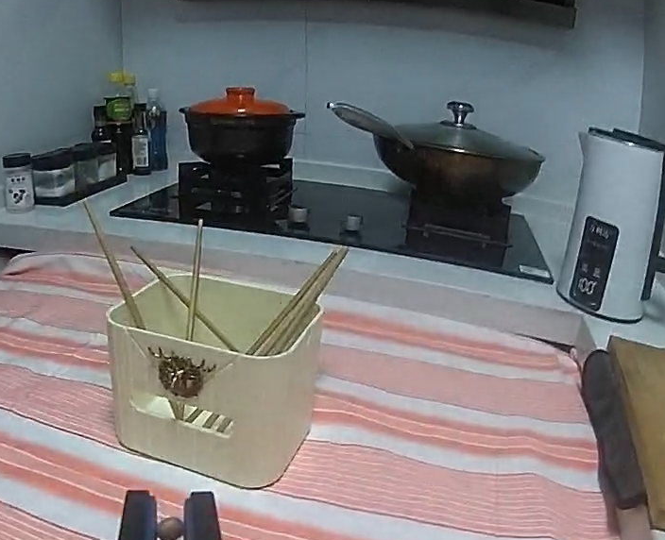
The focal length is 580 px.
What depth would a depth sensor at the camera report for pixel (194,96), in meters? Tell me briefly. Answer: 1.38 m, roughly.
Tell me how far into the scene pixel (417,89) sits, measured from the camera. Measure in meters. Tell me briefly. Answer: About 1.27 m from the camera.
Could you estimate how far pixel (612,186) is from the camera, in meters? Tell me briefly. Answer: Pixel (612,186) sits about 0.70 m away.
